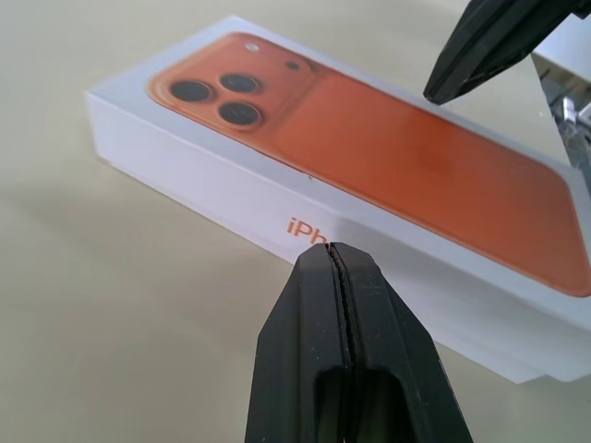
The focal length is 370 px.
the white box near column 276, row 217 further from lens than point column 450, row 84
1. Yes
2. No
2
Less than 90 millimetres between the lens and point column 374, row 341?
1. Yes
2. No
1
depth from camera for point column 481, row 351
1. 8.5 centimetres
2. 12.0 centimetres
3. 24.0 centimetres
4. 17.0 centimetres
2
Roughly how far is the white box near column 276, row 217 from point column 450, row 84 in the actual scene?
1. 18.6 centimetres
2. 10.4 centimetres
2
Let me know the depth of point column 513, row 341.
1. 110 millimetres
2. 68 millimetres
1
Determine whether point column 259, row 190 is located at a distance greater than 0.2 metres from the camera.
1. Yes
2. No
2
